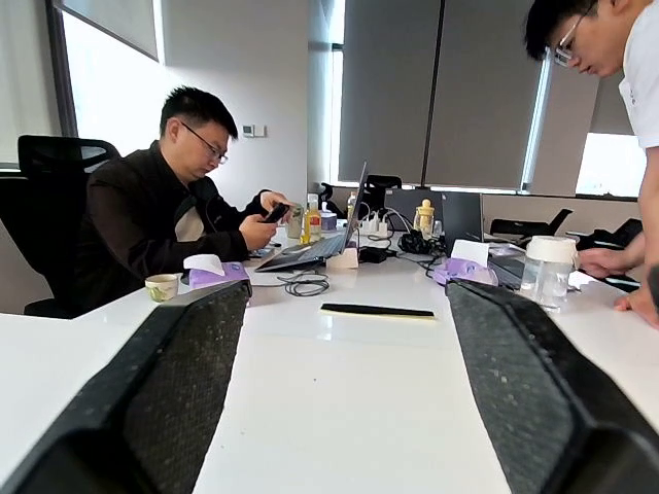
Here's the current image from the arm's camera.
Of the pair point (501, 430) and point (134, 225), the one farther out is point (134, 225).
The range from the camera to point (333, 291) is 69.7 centimetres.
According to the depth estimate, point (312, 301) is 63.6 centimetres from the camera.
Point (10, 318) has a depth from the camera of 48.9 centimetres.
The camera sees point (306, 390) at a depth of 36.4 centimetres.
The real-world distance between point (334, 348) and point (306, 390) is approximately 10.4 centimetres.
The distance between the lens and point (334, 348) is 46.0 centimetres.
